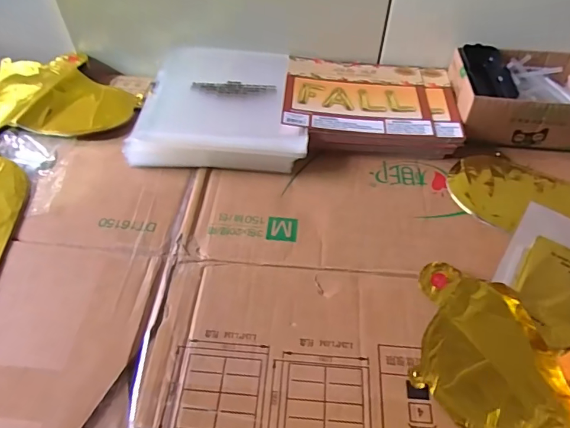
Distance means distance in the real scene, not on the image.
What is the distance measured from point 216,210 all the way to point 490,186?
0.33 m

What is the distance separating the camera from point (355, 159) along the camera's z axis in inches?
22.12

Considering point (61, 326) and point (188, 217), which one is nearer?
point (61, 326)

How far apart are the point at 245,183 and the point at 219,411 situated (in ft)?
0.88

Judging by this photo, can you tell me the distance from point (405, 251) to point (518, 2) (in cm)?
47.7

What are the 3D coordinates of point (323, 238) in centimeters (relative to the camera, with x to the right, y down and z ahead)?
(4.3, 2.7, 48.1)

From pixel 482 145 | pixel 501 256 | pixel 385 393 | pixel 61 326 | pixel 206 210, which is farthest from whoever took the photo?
pixel 482 145

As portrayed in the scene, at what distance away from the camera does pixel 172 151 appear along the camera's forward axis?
20.64 inches

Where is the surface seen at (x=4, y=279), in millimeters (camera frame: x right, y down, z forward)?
(-288, 68, 448)

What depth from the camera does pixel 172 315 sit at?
1.383 ft

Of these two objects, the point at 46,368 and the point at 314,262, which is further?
the point at 314,262

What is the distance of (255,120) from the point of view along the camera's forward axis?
0.58m

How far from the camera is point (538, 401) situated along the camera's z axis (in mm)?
370

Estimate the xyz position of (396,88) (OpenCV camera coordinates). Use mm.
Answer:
(160, -180, 625)

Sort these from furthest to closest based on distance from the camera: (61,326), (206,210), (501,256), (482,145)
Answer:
(482,145) → (206,210) → (501,256) → (61,326)

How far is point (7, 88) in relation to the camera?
2.115 feet

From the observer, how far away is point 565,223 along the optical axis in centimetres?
48.9

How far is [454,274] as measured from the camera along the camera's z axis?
1.423 ft

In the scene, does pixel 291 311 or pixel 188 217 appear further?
pixel 188 217

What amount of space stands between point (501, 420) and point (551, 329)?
0.319ft

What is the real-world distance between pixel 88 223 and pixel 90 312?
11.8 centimetres

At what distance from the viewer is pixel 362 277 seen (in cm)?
44.7

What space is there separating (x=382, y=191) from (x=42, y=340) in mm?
395
